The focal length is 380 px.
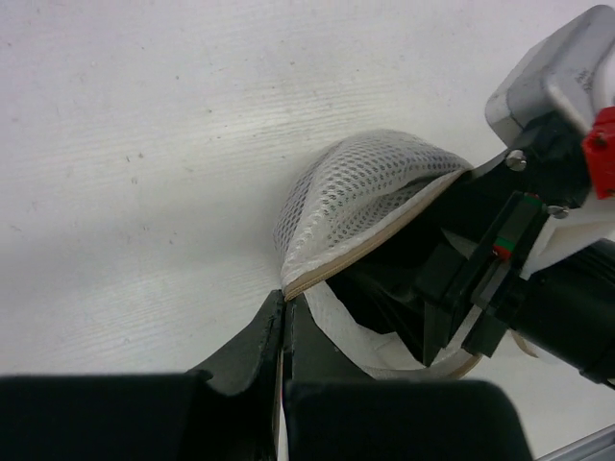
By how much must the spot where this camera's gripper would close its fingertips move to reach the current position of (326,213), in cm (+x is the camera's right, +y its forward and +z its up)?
(1.4, 2.2, 3.3)

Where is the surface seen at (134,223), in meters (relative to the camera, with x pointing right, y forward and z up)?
(-0.115, 0.239, 0.007)

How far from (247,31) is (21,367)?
257 millimetres

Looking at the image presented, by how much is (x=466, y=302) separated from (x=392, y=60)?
19.5 cm

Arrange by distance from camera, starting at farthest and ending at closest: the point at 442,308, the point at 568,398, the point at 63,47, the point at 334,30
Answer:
the point at 568,398 > the point at 334,30 > the point at 63,47 > the point at 442,308

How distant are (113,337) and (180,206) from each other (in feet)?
0.32

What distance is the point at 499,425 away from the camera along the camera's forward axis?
3.1 cm

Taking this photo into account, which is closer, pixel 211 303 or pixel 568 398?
pixel 211 303

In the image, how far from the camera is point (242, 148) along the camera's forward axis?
25.1 cm

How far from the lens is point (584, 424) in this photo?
1.215 ft

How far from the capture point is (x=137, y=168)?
0.23m

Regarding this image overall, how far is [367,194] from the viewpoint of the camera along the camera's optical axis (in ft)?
0.60

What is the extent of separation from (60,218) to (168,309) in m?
0.09

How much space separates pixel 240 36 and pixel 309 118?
0.07 meters

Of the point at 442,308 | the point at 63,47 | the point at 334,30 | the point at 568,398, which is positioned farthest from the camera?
the point at 568,398

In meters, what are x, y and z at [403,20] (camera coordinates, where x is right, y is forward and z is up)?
(0.064, 0.268, 0.154)

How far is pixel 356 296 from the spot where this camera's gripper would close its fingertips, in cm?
9.6

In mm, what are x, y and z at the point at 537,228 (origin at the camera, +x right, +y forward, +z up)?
(85, 141, 2)

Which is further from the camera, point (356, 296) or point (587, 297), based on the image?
point (356, 296)

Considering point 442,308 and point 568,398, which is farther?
point 568,398

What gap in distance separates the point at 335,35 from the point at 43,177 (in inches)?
8.19

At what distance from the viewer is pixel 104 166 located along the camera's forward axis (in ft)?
0.76

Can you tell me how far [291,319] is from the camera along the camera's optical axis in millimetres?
111

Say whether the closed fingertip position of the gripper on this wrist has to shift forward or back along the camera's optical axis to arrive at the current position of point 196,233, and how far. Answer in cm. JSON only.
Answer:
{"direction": "forward", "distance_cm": 10.2}

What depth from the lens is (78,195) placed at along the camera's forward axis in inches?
9.00

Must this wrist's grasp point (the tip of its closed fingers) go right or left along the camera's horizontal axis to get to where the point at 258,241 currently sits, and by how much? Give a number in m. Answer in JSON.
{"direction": "left", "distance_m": 0.031}

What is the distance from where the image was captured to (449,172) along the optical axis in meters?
0.21
